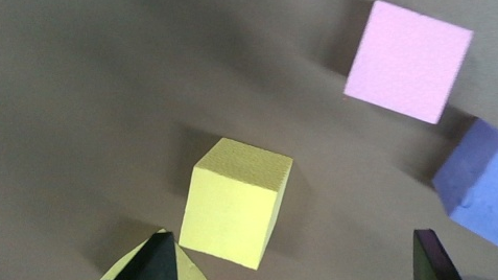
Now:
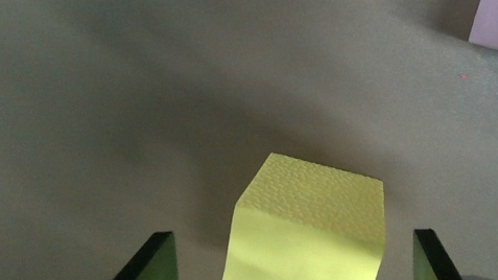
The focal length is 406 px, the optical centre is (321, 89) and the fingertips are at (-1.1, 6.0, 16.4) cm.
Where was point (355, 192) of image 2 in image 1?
[271, 164]
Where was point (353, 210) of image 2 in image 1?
[265, 173]
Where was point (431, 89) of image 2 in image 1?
[327, 105]
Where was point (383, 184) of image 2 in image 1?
[293, 160]
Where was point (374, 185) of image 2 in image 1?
[285, 160]
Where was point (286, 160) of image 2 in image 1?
[231, 142]
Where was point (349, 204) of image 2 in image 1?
[264, 170]
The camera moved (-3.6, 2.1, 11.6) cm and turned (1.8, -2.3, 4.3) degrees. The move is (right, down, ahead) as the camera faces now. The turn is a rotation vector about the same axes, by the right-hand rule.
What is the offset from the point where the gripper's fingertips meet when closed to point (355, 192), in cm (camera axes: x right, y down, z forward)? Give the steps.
In image 1: (271, 164)
Lens distortion: small
With the camera's turn undone = (271, 164) rotated by (-1.8, 2.3, -4.3) degrees = (293, 180)
Parallax in x = 293 - 355 = -62 px
Pixels from centre = 293 - 321 = -28 px
Depth = (focal length × move right - pixels from centre × move ahead) / parallax = (406 × (-3.6) - (-28) × 11.6) / (-62) = (-1461.6 - (-324.8)) / (-62) = -1136.8 / (-62) = 18.3 cm
Right of the camera = (x - centre x) × depth / focal length = (355 - 321) × 18.3 / 406 = 1.5 cm
Down from the camera = (y - centre y) × depth / focal length = (192 - 89) × 18.3 / 406 = 4.6 cm
Offset = (right, down, depth) - fingertips = (1.5, 4.6, 18.3) - (-1.1, 6.0, 16.4) = (2.6, -1.4, 1.9) cm
If I closed now, would that point be between the fingertips? no
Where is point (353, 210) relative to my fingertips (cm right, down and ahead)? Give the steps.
In image 1: (265, 173)
Lens distortion: small
With the camera's turn undone = (265, 173) rotated by (-1.8, 2.3, -4.3) degrees = (288, 189)
Parallax in x = 288 - 353 = -65 px
Pixels from centre = 288 - 321 = -33 px
Depth = (focal length × move right - pixels from centre × move ahead) / parallax = (406 × (-3.6) - (-33) × 11.6) / (-65) = (-1461.6 - (-382.8)) / (-65) = -1078.8 / (-65) = 16.6 cm
Right of the camera = (x - centre x) × depth / focal length = (353 - 321) × 16.6 / 406 = 1.3 cm
Down from the camera = (y - centre y) × depth / focal length = (210 - 89) × 16.6 / 406 = 4.9 cm
Offset = (right, down, depth) - fingertips = (1.3, 4.9, 16.6) - (-1.1, 6.0, 16.4) = (2.4, -1.1, 0.2) cm
If I closed now, would that point be between the fingertips? maybe
